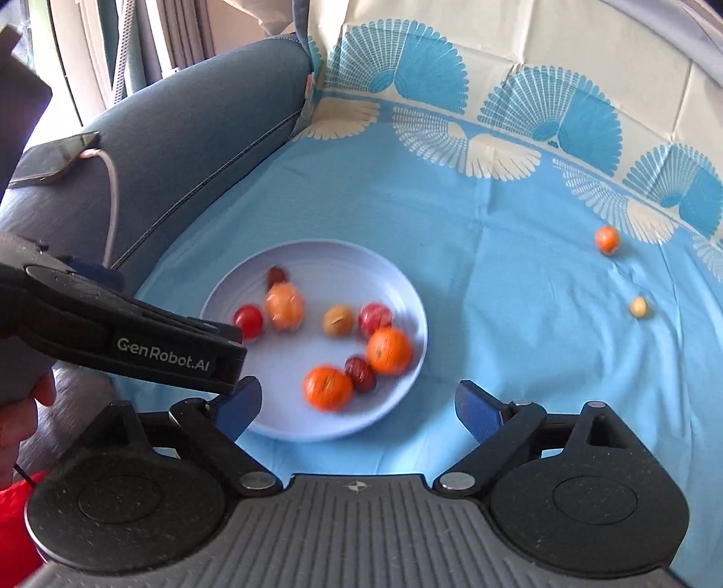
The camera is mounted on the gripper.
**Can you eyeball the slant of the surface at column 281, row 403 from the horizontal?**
7°.

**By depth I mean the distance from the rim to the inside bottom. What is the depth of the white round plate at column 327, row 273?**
20 mm.

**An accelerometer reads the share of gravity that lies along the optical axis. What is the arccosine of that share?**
38°.

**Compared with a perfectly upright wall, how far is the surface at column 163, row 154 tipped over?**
20°.

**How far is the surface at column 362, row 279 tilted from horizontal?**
19°.

